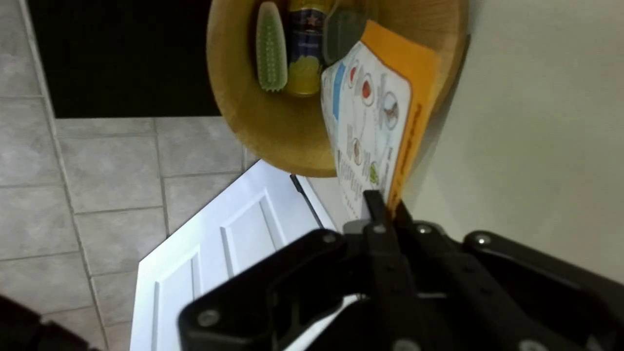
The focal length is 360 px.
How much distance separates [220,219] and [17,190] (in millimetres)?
703

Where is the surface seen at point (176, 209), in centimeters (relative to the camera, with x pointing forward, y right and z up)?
(146.8, -56.3, -13.2)

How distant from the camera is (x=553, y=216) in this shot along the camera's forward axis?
1.201ft

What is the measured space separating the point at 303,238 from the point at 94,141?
134.9 centimetres

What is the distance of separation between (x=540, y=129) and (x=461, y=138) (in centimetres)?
10.0

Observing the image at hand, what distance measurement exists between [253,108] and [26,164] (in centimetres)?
118.1

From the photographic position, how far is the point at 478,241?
0.119m

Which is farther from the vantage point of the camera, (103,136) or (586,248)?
(103,136)

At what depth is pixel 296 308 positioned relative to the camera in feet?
0.354

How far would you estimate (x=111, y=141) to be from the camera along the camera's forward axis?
4.098 ft

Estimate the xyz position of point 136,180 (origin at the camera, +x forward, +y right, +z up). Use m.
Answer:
(1.349, -0.670, -0.011)

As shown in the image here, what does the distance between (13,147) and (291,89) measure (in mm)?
1161

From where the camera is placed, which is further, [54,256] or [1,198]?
[54,256]

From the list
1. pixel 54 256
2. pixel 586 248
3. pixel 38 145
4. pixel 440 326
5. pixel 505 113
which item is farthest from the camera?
pixel 54 256

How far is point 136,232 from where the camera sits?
4.813 feet

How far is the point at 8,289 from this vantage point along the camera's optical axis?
142.0cm

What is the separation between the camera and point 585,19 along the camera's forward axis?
33.0 cm

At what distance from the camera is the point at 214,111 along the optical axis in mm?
535

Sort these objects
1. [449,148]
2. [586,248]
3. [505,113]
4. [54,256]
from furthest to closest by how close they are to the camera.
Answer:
[54,256]
[449,148]
[505,113]
[586,248]

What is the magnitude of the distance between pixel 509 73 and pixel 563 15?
70mm

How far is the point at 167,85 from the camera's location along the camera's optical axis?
19.57 inches

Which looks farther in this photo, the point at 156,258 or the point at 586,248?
the point at 156,258

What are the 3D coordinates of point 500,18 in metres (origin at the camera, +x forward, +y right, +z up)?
(0.405, 0.211, 0.180)
